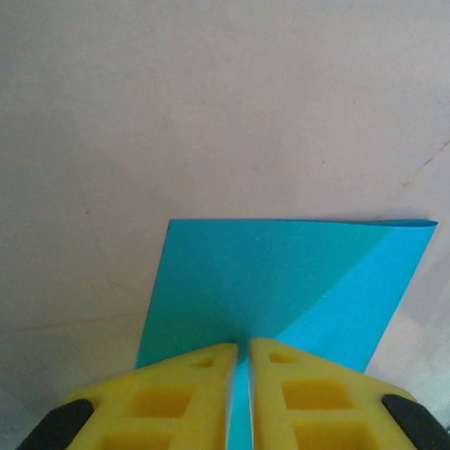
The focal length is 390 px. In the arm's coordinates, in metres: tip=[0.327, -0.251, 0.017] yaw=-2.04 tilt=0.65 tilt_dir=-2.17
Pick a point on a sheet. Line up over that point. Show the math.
Sheet: pixel (287, 283)
Spot straight below the gripper: (234, 356)
Error right in the image ≈ 0.016 m
Error up in the image ≈ 0.016 m
Image right, in the arm's axes = (cos(yaw), sin(yaw)) = (cos(-2.04), sin(-2.04)) = (-0.452, -0.892)
Image up, in the arm's axes = (-sin(yaw), cos(yaw)) = (0.892, -0.452)
Move = error right × image right + error up × image up = 0.016 × (-0.452, -0.892) + 0.016 × (0.892, -0.452) = (0.007, -0.022) m
New position = tip + move = (0.327, -0.251) + (0.007, -0.022) = (0.334, -0.273) m
Distance to move = √(0.007² + (-0.022)²) = 0.023 m
Lined up to begin with (within 0.02 m)? 0.023 ≥ 0.02, so no
